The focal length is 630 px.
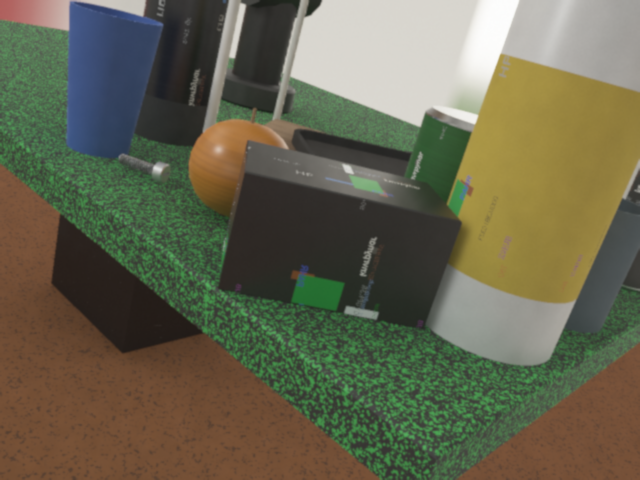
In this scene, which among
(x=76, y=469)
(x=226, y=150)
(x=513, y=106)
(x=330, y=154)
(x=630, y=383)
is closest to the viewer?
(x=513, y=106)

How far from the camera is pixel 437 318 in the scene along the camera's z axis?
36.0cm

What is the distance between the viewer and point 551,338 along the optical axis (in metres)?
0.354

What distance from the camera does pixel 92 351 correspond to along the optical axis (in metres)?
1.858

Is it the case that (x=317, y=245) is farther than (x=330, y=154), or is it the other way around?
(x=330, y=154)

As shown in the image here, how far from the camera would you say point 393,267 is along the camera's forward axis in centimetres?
34.4

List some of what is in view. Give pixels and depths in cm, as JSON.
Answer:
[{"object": "box", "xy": [336, 237], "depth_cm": 33.5}, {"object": "cup", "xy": [107, 76], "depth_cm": 47.1}]

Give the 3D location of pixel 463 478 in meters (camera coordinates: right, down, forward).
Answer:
(0.402, 0.668, 1.763)

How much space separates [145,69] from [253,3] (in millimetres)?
388

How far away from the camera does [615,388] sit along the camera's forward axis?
8.371 ft

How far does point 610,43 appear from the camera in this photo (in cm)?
29.1

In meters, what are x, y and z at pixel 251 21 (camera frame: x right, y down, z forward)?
(-0.093, -0.297, 0.856)

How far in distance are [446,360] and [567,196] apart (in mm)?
105

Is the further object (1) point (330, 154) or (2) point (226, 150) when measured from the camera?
(1) point (330, 154)

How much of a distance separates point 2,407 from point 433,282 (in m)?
1.517

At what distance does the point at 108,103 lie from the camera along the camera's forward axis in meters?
0.480

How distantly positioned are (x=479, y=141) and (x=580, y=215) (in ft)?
0.213

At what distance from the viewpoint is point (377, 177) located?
38.1cm
